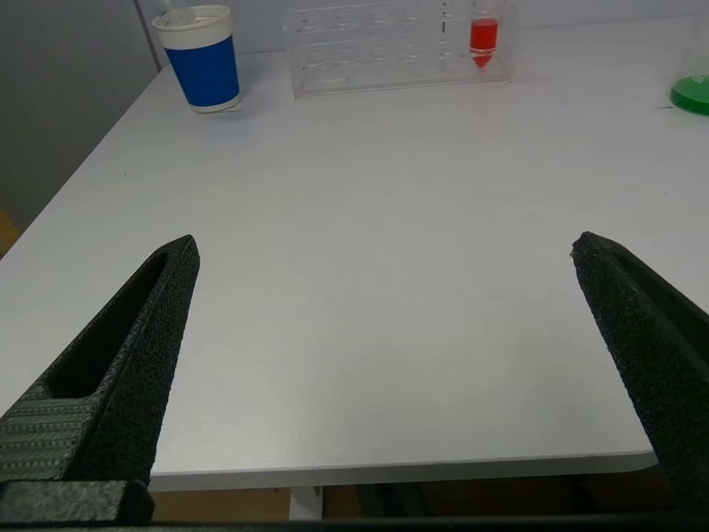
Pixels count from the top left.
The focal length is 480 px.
* **pixel (26, 88) camera distance:** 78.3 centimetres
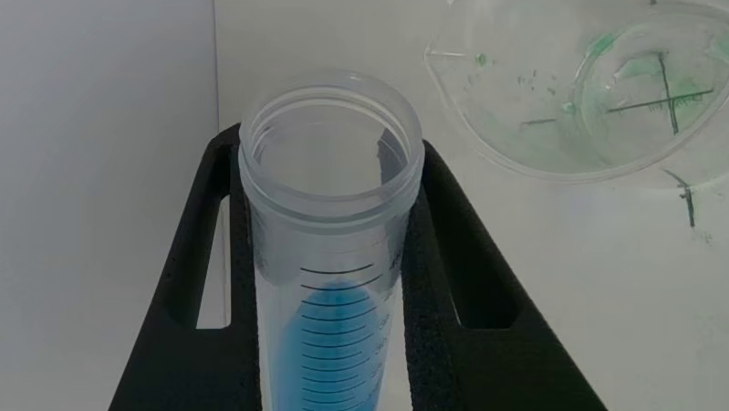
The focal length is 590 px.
* **pixel (78, 49) camera distance:** 32.6 centimetres
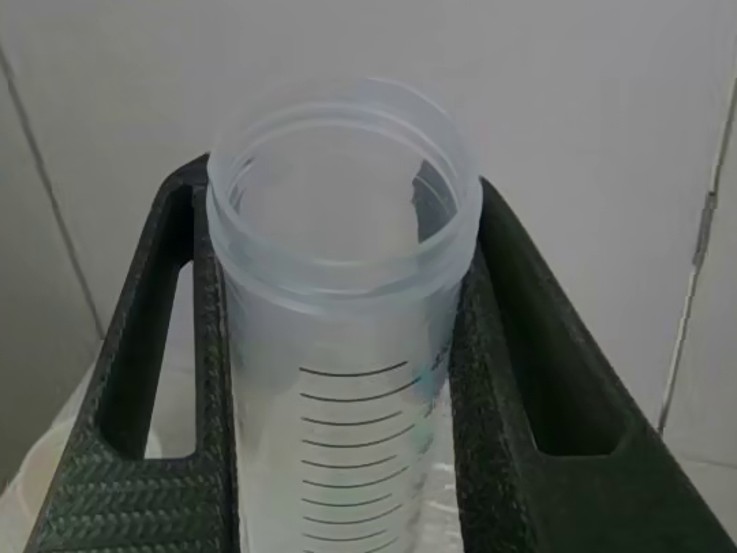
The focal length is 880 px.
* **pixel (156, 53) camera distance:** 47.3 centimetres
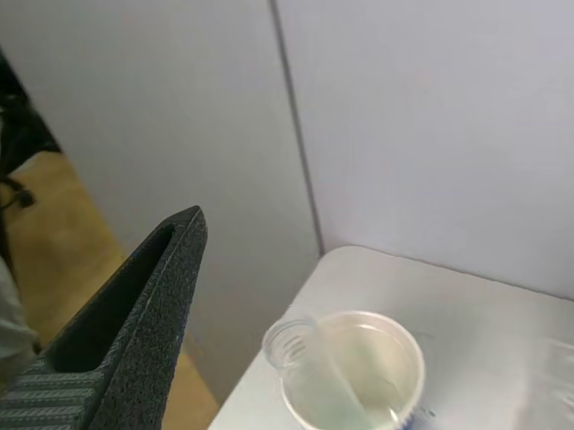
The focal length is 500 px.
* **pixel (10, 190) camera distance:** 223.7 centimetres
